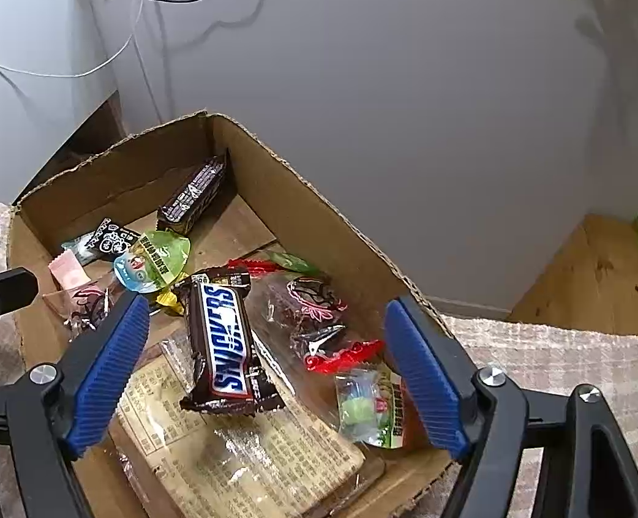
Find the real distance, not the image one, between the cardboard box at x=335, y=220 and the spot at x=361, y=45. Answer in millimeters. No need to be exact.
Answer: 395
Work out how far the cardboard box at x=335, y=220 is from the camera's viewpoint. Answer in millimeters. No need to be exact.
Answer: 197
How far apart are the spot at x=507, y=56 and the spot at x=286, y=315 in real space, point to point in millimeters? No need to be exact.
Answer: 484
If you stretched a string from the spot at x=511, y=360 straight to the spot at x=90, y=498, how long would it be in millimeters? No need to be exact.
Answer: 237
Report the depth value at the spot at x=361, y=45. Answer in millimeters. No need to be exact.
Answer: 471
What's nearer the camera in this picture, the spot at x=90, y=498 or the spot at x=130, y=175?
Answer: spot at x=90, y=498
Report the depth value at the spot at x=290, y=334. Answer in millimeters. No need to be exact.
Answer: 182
